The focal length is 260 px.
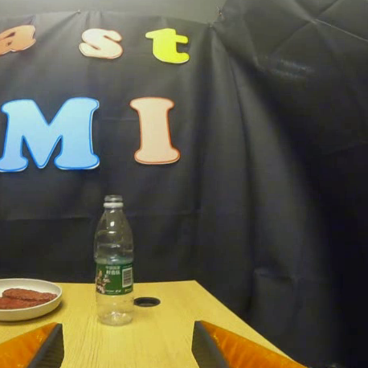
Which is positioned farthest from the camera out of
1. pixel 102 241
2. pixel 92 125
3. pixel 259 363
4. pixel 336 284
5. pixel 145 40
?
pixel 145 40

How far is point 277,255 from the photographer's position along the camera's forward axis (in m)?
0.747

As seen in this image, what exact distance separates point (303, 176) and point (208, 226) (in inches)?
15.56

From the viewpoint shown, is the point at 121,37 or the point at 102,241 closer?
the point at 102,241

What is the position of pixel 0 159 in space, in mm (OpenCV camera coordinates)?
(-626, -124, 760)

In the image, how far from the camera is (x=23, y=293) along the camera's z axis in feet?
1.334

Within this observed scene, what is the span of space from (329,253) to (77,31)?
4.538 ft

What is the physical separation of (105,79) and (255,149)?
65.2cm

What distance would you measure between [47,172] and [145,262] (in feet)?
1.618

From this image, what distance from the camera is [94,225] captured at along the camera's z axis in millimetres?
831

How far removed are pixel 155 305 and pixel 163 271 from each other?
0.426m

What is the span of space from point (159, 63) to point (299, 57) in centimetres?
62.7

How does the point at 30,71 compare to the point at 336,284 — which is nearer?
the point at 336,284

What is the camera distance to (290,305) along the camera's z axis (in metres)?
0.657

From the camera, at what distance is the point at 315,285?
2.013 ft

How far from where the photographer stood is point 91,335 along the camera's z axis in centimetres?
30.3

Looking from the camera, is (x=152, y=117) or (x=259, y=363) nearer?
(x=259, y=363)

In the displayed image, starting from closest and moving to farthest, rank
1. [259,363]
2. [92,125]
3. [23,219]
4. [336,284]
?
[259,363]
[336,284]
[23,219]
[92,125]

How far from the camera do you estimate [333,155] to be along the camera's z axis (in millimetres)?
605

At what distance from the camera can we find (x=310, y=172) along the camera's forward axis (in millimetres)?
689

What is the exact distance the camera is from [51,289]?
45.7cm

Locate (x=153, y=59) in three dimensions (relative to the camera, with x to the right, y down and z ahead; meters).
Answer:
(-0.102, -0.644, 1.062)

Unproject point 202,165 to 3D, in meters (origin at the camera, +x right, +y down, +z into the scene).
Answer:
(0.070, -0.080, 1.002)
